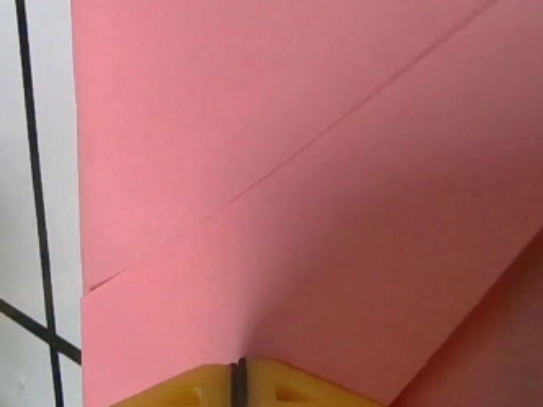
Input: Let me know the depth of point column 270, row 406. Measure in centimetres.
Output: 7.7 centimetres
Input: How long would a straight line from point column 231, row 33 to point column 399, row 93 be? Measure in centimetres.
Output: 2.5 centimetres
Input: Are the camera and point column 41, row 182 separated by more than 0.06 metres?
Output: yes
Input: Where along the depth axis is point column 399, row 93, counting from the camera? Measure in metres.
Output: 0.067 metres
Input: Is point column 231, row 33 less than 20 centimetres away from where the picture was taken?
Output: yes
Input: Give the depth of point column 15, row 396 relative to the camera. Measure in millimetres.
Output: 165 millimetres
